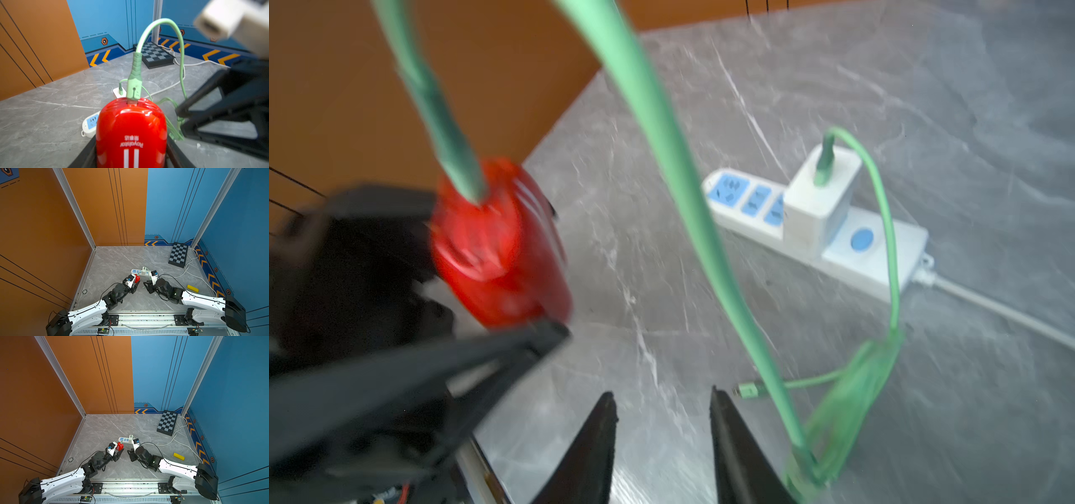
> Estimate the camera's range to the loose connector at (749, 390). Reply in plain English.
Relative to the camera, the loose connector at (749, 390) sits at a depth of 0.222 meters.
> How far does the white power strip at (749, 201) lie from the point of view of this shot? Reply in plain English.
The white power strip at (749, 201) has a depth from the camera of 0.273 meters.
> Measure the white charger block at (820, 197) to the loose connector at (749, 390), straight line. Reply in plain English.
The direct distance between the white charger block at (820, 197) and the loose connector at (749, 390) works out to 0.145 meters.
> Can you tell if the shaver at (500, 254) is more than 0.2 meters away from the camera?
nope
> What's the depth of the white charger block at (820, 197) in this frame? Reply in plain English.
The distance between the lens and the white charger block at (820, 197) is 0.185 meters.
